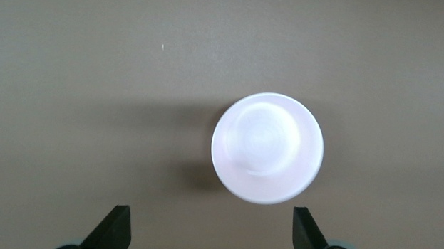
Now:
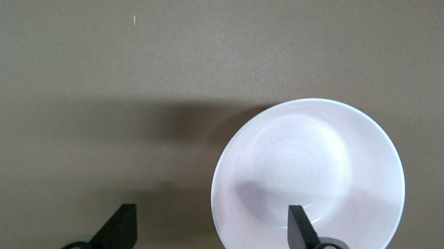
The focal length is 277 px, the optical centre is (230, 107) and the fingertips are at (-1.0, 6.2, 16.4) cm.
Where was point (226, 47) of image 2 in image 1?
[220, 62]
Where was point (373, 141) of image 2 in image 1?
[306, 118]
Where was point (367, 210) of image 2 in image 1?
[306, 160]
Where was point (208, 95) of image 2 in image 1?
[209, 92]
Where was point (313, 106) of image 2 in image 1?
[270, 98]
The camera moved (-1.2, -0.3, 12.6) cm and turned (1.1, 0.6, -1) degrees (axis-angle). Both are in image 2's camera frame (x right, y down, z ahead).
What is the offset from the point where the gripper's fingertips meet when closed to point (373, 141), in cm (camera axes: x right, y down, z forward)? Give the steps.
Match in image 1: (306, 118)
Lens distortion: small
Corrected for the turn = (306, 118) rotated by (-1.1, -0.6, 1) degrees = (303, 125)
Shift in x = 303 - 373 = -70 px
Pixels from centre = 303 - 230 = 73 px
Depth = (focal length × move right - pixels from centre × move ahead) / shift = (277 × (-1.2) - 73 × 12.6) / (-70) = (-332.4 - 919.8) / (-70) = -1252.2 / (-70) = 17.9 cm
Right of the camera ≈ 9.4 cm
Down from the camera ≈ 2.2 cm
From the fingertips = (right, down, depth) - fingertips = (9.4, 2.2, 17.9) - (-1.0, 6.2, 16.4) = (10.4, -4.0, 1.5) cm
Would closing now pinch that exact spot? no
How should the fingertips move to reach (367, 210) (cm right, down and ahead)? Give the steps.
Match in image 1: (306, 160)
Lens distortion: small
Corrected for the turn = (306, 160) rotated by (-1.1, -0.6, 1) degrees = (302, 167)
Shift in x = 302 - 367 = -65 px
Pixels from centre = 302 - 230 = 72 px
Depth = (focal length × move right - pixels from centre × move ahead) / shift = (277 × (-1.2) - 72 × 12.6) / (-65) = (-332.4 - 907.2) / (-65) = -1239.6 / (-65) = 19.1 cm
Right of the camera ≈ 9.6 cm
Down from the camera ≈ 7.2 cm
From the fingertips = (right, down, depth) - fingertips = (9.6, 7.2, 19.1) - (-1.0, 6.2, 16.4) = (10.6, 1.0, 2.7) cm
Would closing now pinch that exact spot? no
